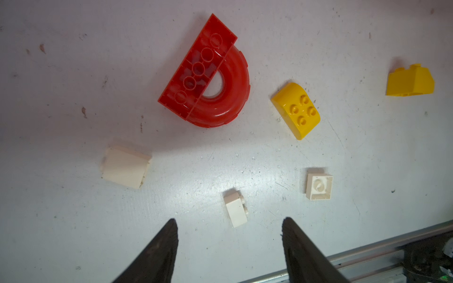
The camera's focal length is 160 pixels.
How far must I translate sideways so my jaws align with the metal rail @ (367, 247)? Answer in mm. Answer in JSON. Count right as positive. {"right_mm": 223}
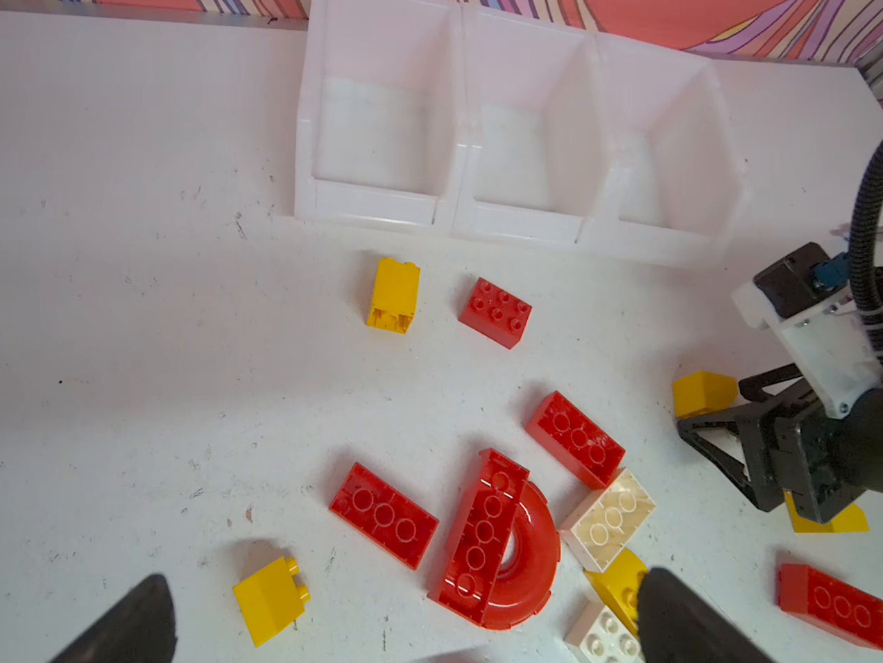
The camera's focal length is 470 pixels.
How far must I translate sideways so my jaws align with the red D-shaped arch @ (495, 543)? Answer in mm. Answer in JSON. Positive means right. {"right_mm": 63}
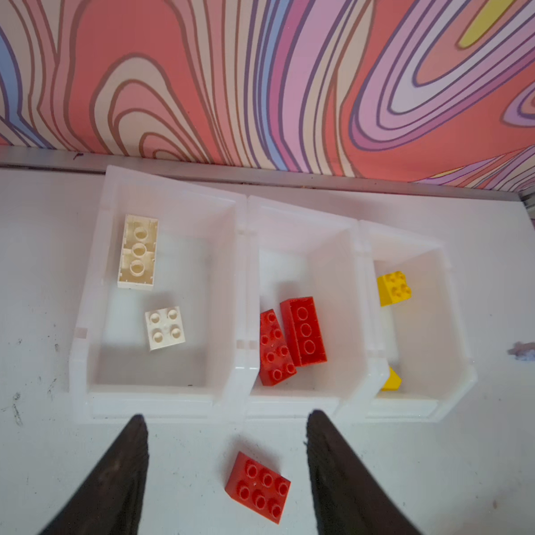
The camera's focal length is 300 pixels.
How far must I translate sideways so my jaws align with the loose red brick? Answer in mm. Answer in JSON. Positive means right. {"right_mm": 30}
